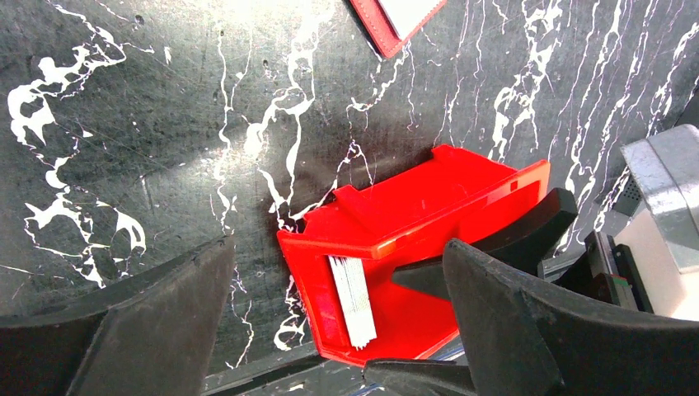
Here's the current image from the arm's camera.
Compare the depth of point (475, 200) and point (560, 314). Which is farther?
Point (475, 200).
Compare the depth of point (593, 106) and point (585, 21). Which is farther?
Point (593, 106).
Compare the depth of point (335, 41) and point (490, 94). Which is farther?
Point (490, 94).
Are the camera and point (24, 251) less than 3 inches apart? Write 1 for yes and 0 for no.
0
What is the distance between point (585, 21) and point (560, 314), measured point to point in inches? Round it.
About 14 inches.
Point (335, 41) from point (475, 200), distance in inches? Round it.
About 5 inches.
